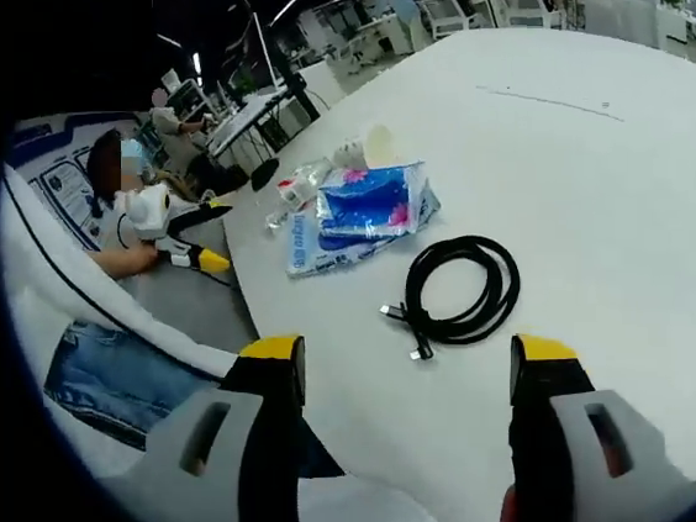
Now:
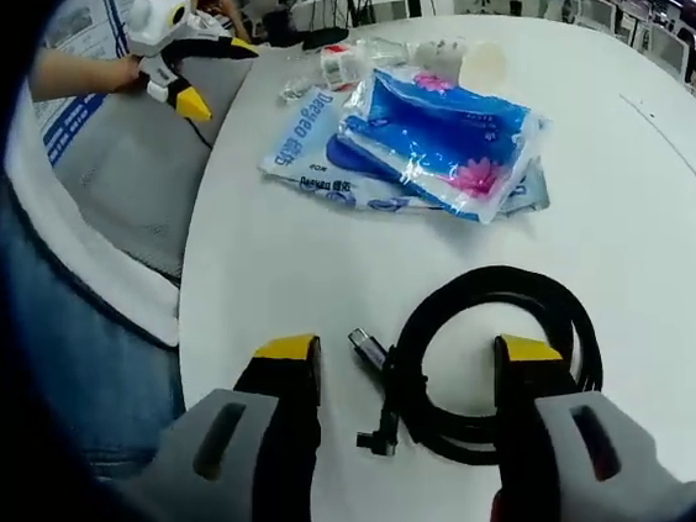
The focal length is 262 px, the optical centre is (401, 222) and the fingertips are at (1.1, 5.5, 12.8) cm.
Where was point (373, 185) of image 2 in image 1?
[355, 248]
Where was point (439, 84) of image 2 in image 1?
[359, 174]
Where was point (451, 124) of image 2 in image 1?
[375, 197]
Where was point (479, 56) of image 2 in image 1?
[371, 137]
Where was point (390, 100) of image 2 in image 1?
[339, 201]
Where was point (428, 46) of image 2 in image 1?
[340, 152]
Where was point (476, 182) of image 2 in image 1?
[401, 216]
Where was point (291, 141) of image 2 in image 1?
[297, 251]
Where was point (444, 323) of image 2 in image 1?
[423, 283]
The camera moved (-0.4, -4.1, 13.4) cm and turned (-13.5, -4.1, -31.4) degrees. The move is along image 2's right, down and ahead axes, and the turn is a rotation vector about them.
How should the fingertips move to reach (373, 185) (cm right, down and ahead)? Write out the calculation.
Same point in image 1: (355, 248)
Lens distortion: small
Without the rotation = (355, 248) rotated by (13.5, 4.1, 31.4) degrees = (383, 166)
Parallax in y = 166 − 185 = -19 px
Pixels from centre = 166 − 222 = -56 px
Depth = (focal length × move down − pixels from centre × move ahead) / parallax = (262 × (-4.1) − (-56) × 13.4) / (-19) = (-1074.2 − (-750.4)) / (-19) = -323.8 / (-19) = 17.0 cm
Right of the camera = (x − centre x) × depth / focal length = (373 − 401) × 17.0 / 262 = -1.8 cm
Down from the camera = (y − centre y) × depth / focal length = (185 − 222) × 17.0 / 262 = -2.4 cm
From the fingertips = (right, down, depth) − fingertips = (-1.8, -2.4, 17.0) − (1.1, 5.5, 12.8) = (-2.9, -7.9, 4.2) cm
Is that point where the fingertips would close? no
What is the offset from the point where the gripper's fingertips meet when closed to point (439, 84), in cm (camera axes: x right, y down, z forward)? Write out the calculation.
Same point in image 1: (359, 174)
Lens distortion: too large to triangulate
Depth by eye ≈ 20.7 cm
Right of the camera ≈ 3.4 cm
Down from the camera ≈ -12.2 cm
From the fingertips = (right, down, depth) − fingertips = (3.4, -12.2, 20.7) − (1.1, 5.5, 12.8) = (2.3, -17.7, 7.9) cm
Is that point where the fingertips would close? no
